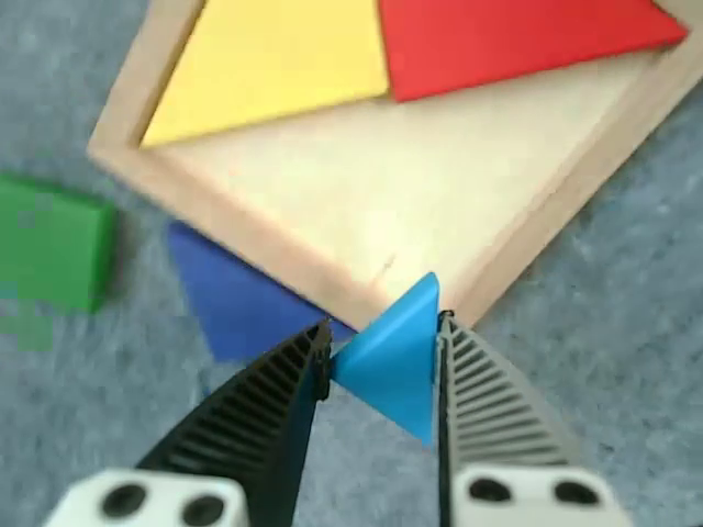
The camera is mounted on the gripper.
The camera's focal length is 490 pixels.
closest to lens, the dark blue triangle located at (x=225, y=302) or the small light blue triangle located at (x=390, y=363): The small light blue triangle
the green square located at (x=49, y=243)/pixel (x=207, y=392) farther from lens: Pixel (x=207, y=392)
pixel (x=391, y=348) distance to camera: 11.8 cm
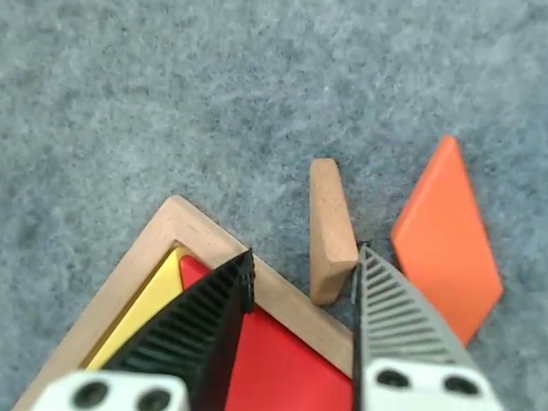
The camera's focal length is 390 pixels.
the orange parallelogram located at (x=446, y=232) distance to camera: 11.0 cm
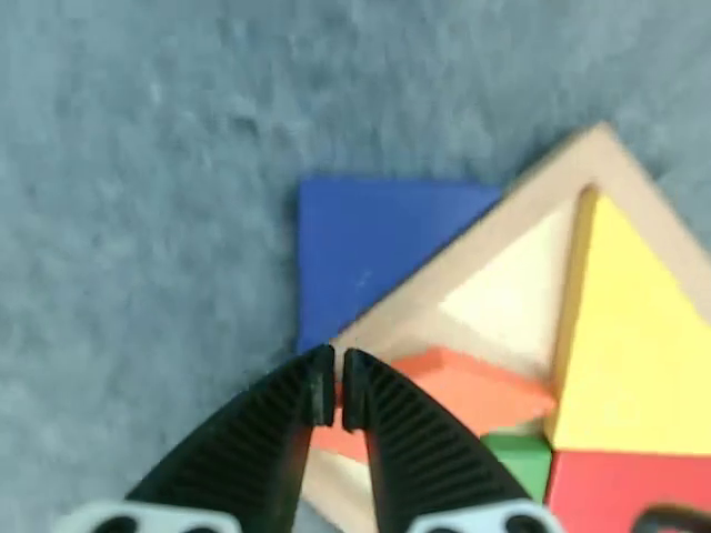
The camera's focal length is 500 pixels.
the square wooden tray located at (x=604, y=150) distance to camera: 11.0 cm
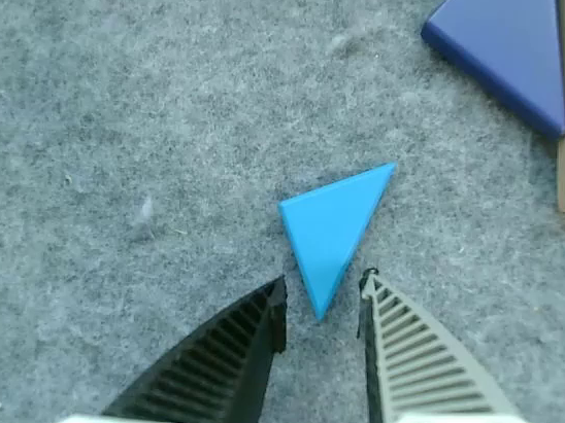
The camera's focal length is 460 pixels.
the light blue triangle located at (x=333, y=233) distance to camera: 12.7 cm
